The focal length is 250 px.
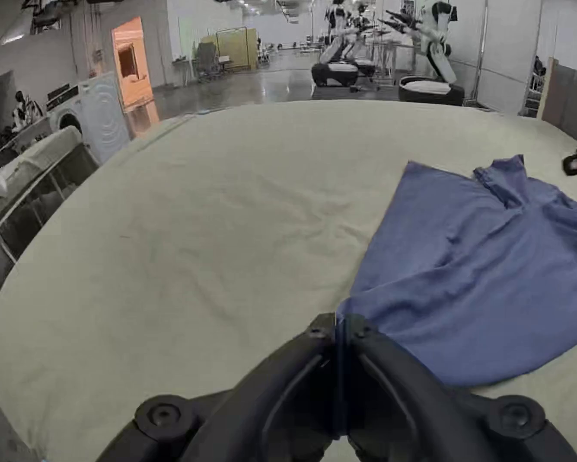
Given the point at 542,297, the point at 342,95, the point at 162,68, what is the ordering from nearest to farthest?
the point at 542,297
the point at 342,95
the point at 162,68

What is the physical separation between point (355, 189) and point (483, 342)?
0.30 meters

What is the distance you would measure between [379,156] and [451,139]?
261 mm

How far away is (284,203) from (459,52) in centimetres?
407.7

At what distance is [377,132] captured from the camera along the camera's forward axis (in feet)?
1.92

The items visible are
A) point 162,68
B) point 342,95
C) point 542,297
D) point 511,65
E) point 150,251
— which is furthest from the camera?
point 162,68

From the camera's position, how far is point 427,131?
1.897ft

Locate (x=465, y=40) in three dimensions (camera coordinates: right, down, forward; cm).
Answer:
(240.1, -274.3, 212.3)

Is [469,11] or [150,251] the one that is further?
[469,11]

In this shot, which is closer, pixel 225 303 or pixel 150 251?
pixel 225 303

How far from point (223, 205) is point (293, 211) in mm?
123

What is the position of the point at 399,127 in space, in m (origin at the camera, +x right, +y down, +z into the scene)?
(0.309, -0.295, 0.606)

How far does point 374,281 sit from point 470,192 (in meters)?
0.26

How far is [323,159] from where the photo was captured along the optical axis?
0.49 metres

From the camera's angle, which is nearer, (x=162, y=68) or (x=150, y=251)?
(x=150, y=251)

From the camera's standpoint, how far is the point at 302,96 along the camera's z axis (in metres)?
3.04

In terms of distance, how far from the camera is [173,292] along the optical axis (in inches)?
11.17

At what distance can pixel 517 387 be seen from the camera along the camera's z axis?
12.7cm

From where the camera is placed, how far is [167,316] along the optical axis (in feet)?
0.85

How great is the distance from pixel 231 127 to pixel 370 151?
1.502 feet

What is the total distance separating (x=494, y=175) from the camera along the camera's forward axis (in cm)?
35.7

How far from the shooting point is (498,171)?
0.37m

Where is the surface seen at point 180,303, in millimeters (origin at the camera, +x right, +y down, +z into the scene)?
(-130, 85, 270)
